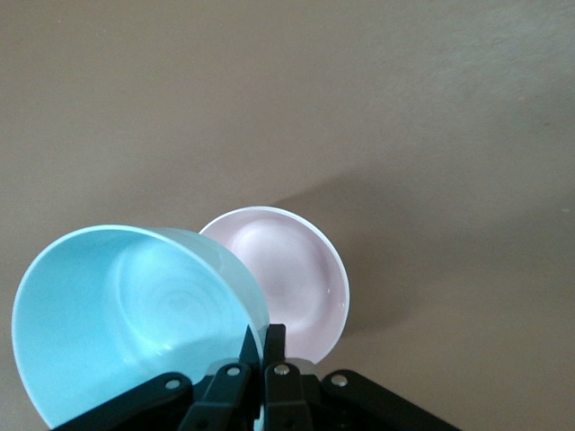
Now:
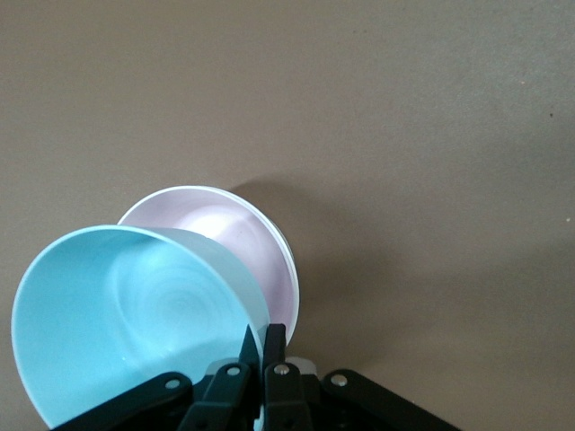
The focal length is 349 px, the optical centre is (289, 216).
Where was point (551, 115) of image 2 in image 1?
[546, 124]
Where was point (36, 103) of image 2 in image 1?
[95, 139]
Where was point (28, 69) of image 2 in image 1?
[85, 109]
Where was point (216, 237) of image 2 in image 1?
[267, 245]
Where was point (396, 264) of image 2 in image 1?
[423, 256]
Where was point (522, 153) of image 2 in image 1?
[524, 158]
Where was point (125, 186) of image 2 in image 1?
[181, 206]
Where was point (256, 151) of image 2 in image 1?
[296, 169]
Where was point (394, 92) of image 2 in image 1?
[413, 112]
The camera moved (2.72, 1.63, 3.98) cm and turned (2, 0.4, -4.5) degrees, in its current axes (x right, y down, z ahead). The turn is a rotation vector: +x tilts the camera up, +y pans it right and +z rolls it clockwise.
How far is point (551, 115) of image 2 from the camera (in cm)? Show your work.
Same point in image 1: (546, 124)
Lens distortion: small
Without the rotation = (546, 124) rotated by (-2, -0.4, 4.5) degrees = (546, 157)
Disparity in y = 157 - 115 = 42 px
Pixels from centre = 157 - 216 = -59 px
Depth = (focal length × move down - pixels from centre × move ahead) / disparity = (349 × 1.63 - (-59) × 3.98) / 42 = (568.87 - (-234.82)) / 42 = 803.69 / 42 = 19.1 cm
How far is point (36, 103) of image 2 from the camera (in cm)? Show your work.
Same point in image 1: (95, 139)
Lens distortion: small
Without the rotation = (95, 139) rotated by (-2, -0.4, 4.5) degrees = (99, 136)
Disparity in x = 99 - 36 = 63 px
Pixels from centre = 99 - 289 = -190 px
Depth = (focal length × move right - pixels from centre × move ahead) / disparity = (349 × 2.72 - (-190) × 3.98) / 63 = (949.28 - (-756.2)) / 63 = 1705.48 / 63 = 27.1 cm
